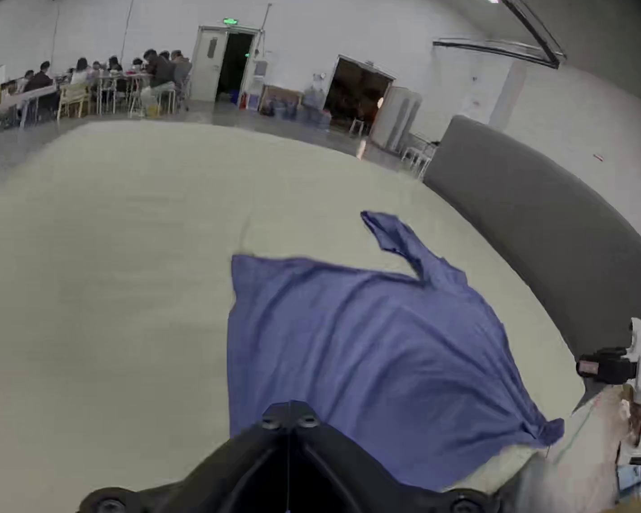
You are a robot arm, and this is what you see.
pixel (245,83) depth from viewpoint:
532.9 cm
camera depth of pixel (221,396):
21.2 cm
estimated 3D distance, pixel (330,368) to pixel (470,206):
126.2 cm
farther from camera (pixel (227,106) vs pixel (470,206)):
pixel (227,106)
depth of pixel (394,116):
591.4 cm
pixel (330,368) depth estimate:
28.0 cm
pixel (498,359) z distance from camera:
39.7 cm
measured distance pixel (394,116) to pixel (245,83):
377.4 cm
